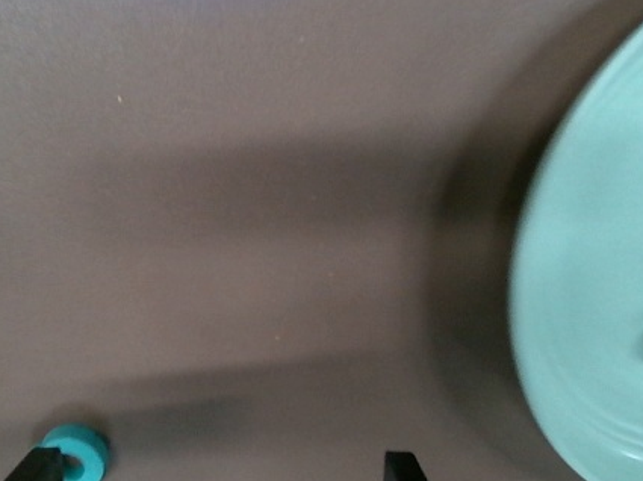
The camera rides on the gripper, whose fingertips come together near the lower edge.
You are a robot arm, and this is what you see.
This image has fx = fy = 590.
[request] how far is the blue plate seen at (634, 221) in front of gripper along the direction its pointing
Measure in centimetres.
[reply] approx. 3.8 cm
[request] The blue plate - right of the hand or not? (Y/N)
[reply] Y
